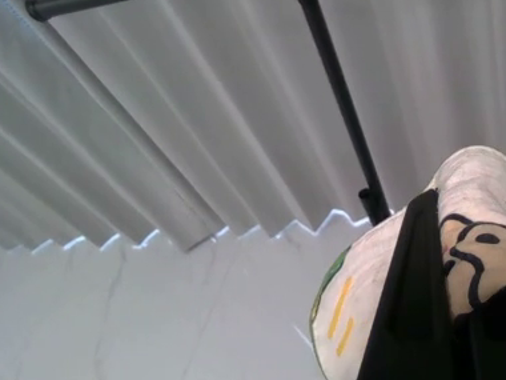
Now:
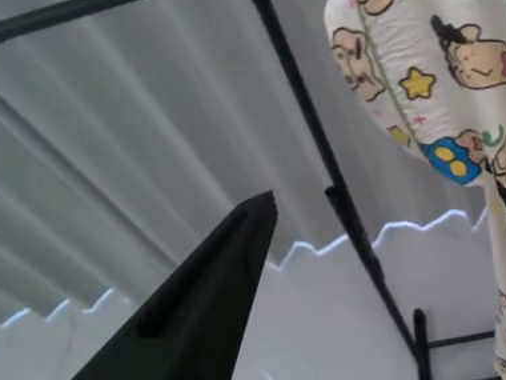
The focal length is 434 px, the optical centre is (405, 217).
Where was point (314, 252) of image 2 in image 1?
[351, 223]
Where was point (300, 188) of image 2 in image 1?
[343, 159]
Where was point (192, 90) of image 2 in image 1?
[244, 51]
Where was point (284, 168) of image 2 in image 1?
[329, 138]
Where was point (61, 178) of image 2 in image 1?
[117, 124]
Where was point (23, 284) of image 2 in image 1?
[81, 215]
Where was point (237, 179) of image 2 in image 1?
[282, 143]
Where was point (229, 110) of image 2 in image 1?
[280, 75]
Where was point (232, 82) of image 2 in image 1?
[284, 47]
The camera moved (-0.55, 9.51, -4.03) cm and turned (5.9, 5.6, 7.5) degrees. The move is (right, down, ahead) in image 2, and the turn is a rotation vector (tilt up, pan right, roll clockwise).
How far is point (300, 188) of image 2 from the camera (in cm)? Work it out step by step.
In image 1: (343, 159)
Lens distortion: small
Corrected for the turn = (343, 159) rotated by (-5.9, -5.6, -7.5) degrees = (295, 215)
Disparity in y = 215 - 188 = 27 px
Pixels from centre = 215 - 217 = -2 px
Depth = (focal length · move down - pixels from centre · move ahead) / disparity = (434 · 9.51 - (-2) · (-4.03)) / 27 = (4127.34 - 8.06) / 27 = 4119.28 / 27 = 152.6 cm
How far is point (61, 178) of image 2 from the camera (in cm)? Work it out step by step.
In image 1: (117, 124)
Lens distortion: too large to triangulate
Depth by eye ≈ 135.0 cm
